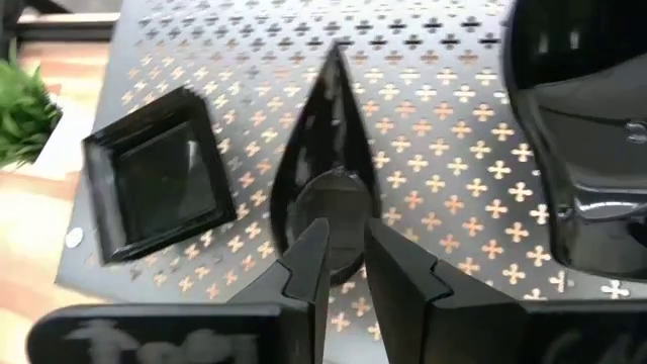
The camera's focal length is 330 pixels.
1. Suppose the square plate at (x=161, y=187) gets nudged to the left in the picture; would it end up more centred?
no
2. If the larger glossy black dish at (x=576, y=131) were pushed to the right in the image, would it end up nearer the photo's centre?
no
